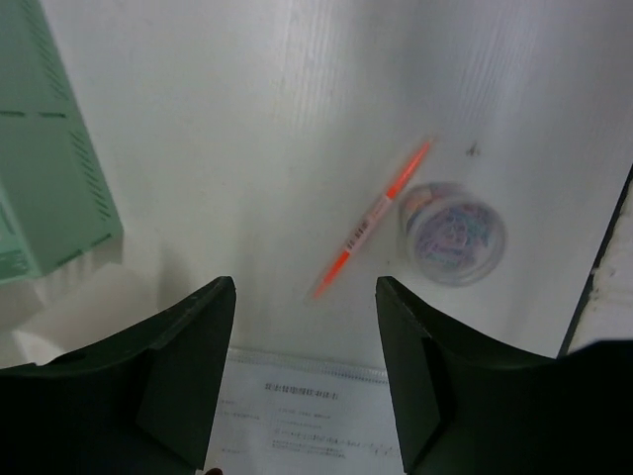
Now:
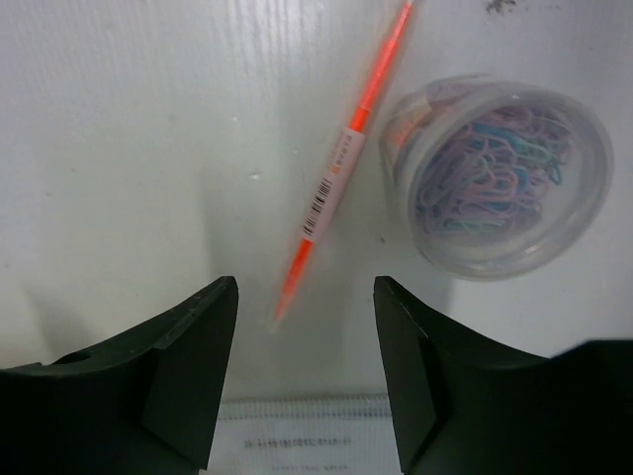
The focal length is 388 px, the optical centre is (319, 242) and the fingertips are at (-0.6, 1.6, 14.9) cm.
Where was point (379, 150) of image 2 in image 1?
[398, 211]
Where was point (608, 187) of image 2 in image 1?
[504, 253]
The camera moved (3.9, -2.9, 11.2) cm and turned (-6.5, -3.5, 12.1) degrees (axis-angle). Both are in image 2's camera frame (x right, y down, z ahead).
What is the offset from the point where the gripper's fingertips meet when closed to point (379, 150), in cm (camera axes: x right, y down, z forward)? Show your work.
Same point in image 1: (398, 211)
Lens distortion: small
Without the rotation = (398, 211) rotated by (6.5, 3.5, -12.1) degrees = (411, 147)
Parallax in x = 411 − 379 = 32 px
Pixels from centre = 411 − 319 = 92 px
Depth = (focal length × move right − pixels from centre × move ahead) / parallax = (388 × 3.9 − 92 × 11.2) / 32 = (1513.2 − 1030.4) / 32 = 482.8 / 32 = 15.1 cm
Right of the camera = (x − centre x) × depth / focal length = (379 − 319) × 15.1 / 388 = 2.3 cm
Down from the camera = (y − centre y) × depth / focal length = (150 − 242) × 15.1 / 388 = -3.6 cm
Offset = (right, down, depth) − fingertips = (2.3, -3.6, 15.1) − (-0.6, 1.6, 14.9) = (2.9, -5.2, 0.2) cm
Would the fingertips close on that exact spot? no
